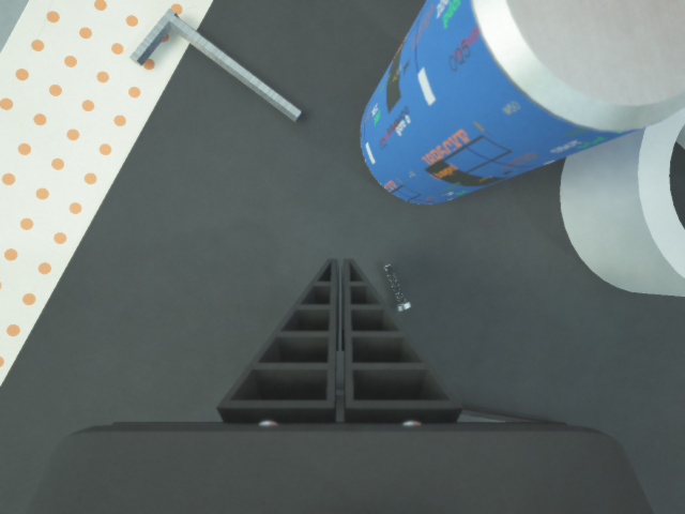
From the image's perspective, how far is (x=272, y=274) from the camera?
0.195 metres

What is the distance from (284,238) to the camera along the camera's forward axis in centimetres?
19.6

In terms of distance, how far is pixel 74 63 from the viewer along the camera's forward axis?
0.185 metres

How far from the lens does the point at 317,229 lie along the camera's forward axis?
199 mm

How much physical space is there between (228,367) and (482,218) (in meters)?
0.146

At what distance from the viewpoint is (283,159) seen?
197 mm

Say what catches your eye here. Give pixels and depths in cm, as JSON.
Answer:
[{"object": "can", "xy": [518, 89], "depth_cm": 8.8}, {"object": "bolt", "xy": [396, 289], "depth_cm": 19.9}, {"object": "hex key", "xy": [215, 56], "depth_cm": 18.7}]

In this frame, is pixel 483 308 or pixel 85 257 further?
pixel 483 308

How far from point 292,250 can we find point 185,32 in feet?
0.358

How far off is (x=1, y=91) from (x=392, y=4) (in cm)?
18.5

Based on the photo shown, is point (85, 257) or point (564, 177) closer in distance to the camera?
point (85, 257)

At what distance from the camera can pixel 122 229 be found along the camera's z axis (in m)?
0.185

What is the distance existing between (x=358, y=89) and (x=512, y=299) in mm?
133

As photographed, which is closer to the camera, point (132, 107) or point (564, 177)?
point (132, 107)

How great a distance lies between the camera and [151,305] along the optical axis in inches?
7.32

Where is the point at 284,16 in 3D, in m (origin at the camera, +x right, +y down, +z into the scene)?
(-0.028, -0.116, 0.198)

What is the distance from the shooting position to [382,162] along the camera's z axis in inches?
7.01

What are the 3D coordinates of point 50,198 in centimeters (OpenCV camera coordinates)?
(-12.9, -2.6, 18.2)
